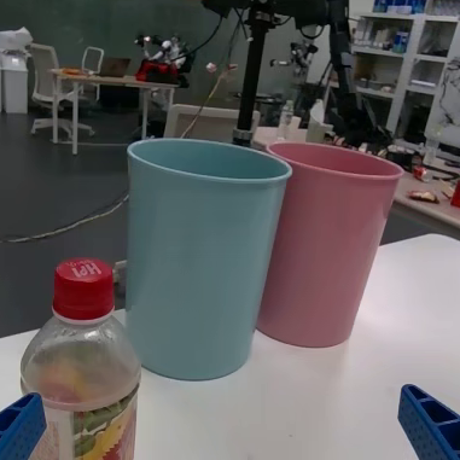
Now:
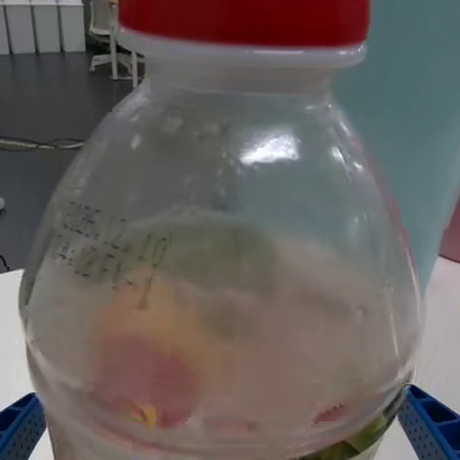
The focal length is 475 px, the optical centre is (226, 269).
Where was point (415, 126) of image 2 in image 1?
[213, 268]
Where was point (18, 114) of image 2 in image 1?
out of view
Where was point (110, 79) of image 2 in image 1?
[50, 142]
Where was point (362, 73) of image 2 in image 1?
[182, 243]
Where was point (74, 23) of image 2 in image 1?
[17, 87]
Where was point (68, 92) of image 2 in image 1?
[7, 153]
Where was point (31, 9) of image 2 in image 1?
out of view
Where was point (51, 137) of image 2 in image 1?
out of view
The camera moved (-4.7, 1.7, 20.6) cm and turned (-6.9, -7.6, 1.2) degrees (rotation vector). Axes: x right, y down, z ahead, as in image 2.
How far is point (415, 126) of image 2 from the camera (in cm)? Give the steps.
Match in image 1: (213, 268)
Lens distortion: small
With the camera's turn undone = (213, 268) rotated by (6.9, 7.6, -1.2) degrees = (276, 210)
Disparity in x = 276 - 415 = -139 px
Pixels from centre = 276 - 226 = 50 px
Depth = (focal length × move right - pixels from centre × move ahead) / disparity = (475 × (-4.7) - 50 × 20.6) / (-139) = (-2232.5 - 1030) / (-139) = -3262.5 / (-139) = 23.5 cm
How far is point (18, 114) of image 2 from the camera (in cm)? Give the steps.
Match in image 1: out of view, so can't triangulate
Estimated depth ≈ 352.3 cm
